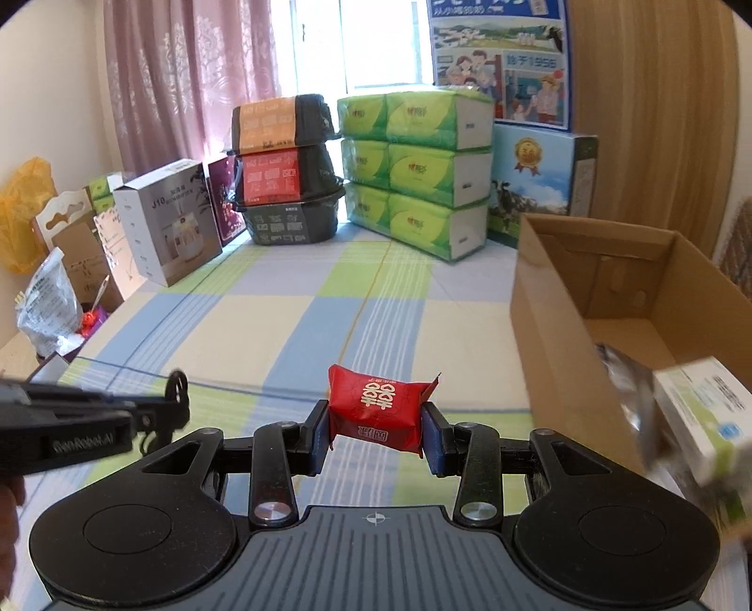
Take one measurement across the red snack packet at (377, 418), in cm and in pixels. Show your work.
Physical size ~ 2.6 cm
Edge pixels: (375, 442), (383, 378)
Size in the image = sqrt((383 - 375)**2 + (442 - 378)**2) = 64 px
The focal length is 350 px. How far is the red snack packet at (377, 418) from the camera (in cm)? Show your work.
Depth = focal length * physical size / size in the image = 350 * 2.6 / 64 = 14.2 cm
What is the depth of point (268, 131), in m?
0.478
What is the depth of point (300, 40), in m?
1.117
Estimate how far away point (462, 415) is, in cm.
29.5
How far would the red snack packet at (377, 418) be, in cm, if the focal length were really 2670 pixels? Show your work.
Depth = focal length * physical size / size in the image = 2670 * 2.6 / 64 = 108.5 cm
